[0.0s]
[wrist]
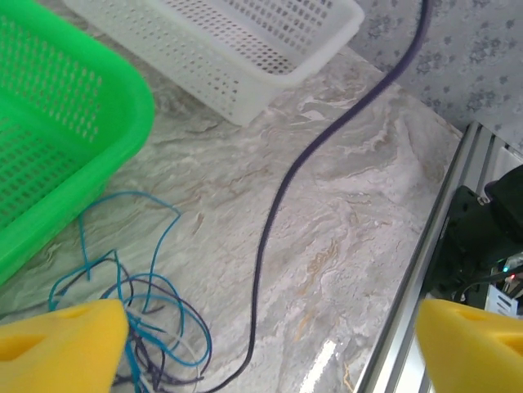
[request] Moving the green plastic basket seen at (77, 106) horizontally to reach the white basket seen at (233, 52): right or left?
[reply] Right
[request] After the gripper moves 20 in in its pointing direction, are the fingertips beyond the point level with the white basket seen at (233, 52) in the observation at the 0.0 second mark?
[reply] Yes
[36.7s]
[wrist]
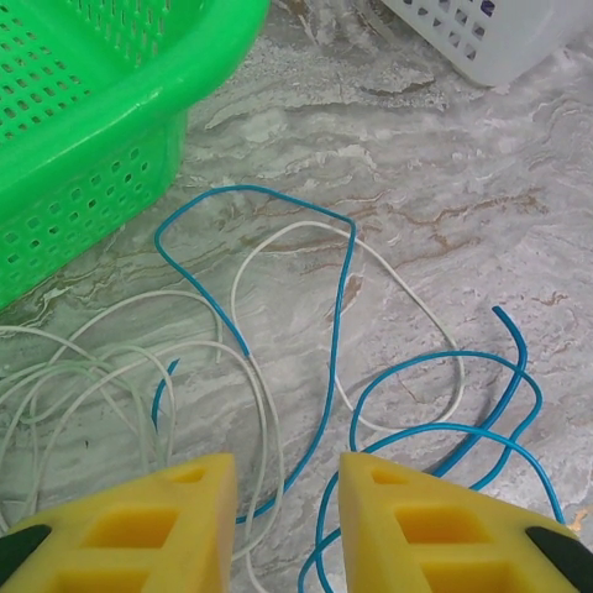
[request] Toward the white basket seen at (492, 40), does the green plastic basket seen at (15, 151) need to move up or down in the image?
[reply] Up
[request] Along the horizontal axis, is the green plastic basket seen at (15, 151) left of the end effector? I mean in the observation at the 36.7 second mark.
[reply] Yes
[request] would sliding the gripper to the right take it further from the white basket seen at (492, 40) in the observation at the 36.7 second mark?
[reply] No
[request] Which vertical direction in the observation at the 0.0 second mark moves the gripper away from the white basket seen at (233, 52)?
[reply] Down
